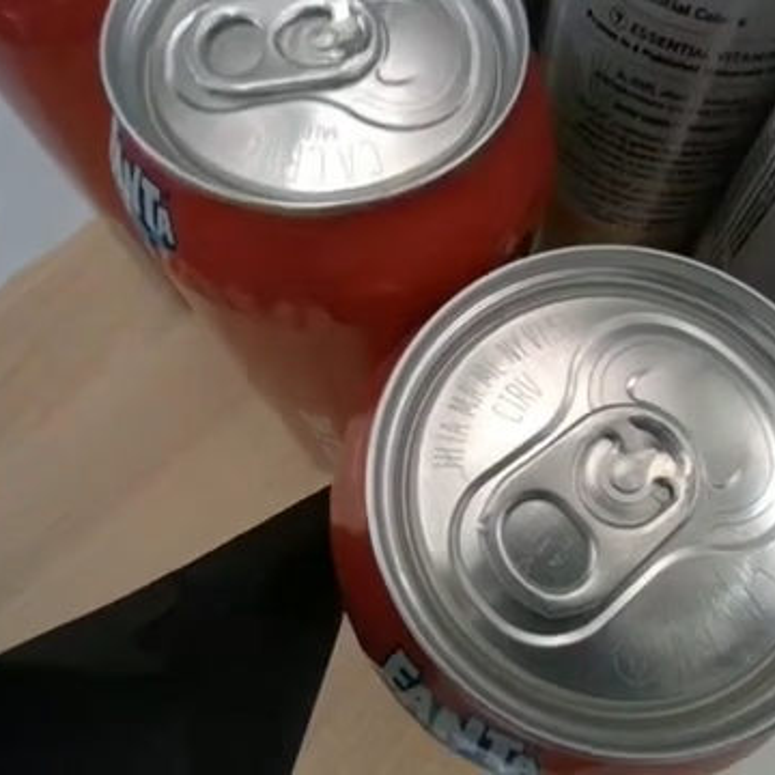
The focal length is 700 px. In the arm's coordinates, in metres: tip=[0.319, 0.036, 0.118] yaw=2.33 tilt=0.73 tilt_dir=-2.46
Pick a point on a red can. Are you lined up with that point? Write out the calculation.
Red can: at (629, 506)
Going straight down, the gripper lands at: (559, 515)
Error right in the picture ≈ 0.002 m
Error up in the picture ≈ -0.007 m
Picture right, in the arm's axes = (cos(yaw), sin(yaw)) = (cos(2.33), sin(2.33)) = (-0.688, 0.725)
Picture up, in the arm's axes = (-sin(yaw), cos(yaw)) = (-0.725, -0.688)
Move = error right × picture right + error up × picture up = 0.002 × (-0.688, 0.725) + (-0.007) × (-0.725, -0.688) = (0.004, 0.006) m
Target = tip + move = (0.319, 0.036) + (0.004, 0.006) = (0.323, 0.042) m
Distance to move = √(0.004² + 0.006²) = 0.007 m
Lined up (within 0.02 m)? 0.007 < 0.02, so yes
